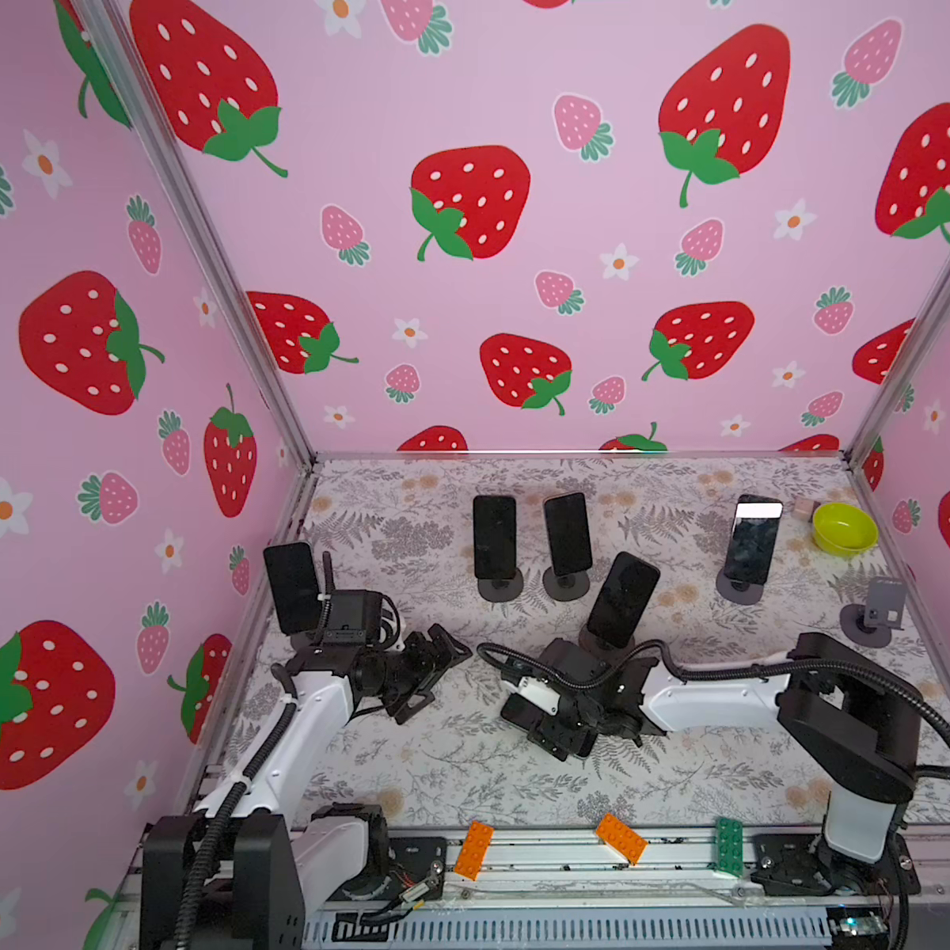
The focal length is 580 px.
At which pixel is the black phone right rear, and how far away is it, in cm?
(755, 524), 95.9 cm
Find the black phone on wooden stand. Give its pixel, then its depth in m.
(617, 608), 1.016 m
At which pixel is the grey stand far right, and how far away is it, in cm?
(884, 609), 92.6 cm
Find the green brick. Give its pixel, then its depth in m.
(729, 833), 0.768 m
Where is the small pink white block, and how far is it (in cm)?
(803, 507), 112.0 cm
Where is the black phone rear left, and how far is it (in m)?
(495, 529), 0.952 m
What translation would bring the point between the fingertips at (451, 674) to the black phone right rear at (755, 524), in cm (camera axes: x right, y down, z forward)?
48.6, -22.0, 10.5
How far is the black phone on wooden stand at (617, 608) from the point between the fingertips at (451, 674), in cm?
31.8
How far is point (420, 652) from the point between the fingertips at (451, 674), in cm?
10.8
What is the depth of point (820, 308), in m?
1.019
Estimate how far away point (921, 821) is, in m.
0.796
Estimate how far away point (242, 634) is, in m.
1.019
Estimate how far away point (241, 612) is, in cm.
103.4
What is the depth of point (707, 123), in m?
0.801
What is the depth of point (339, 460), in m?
1.233
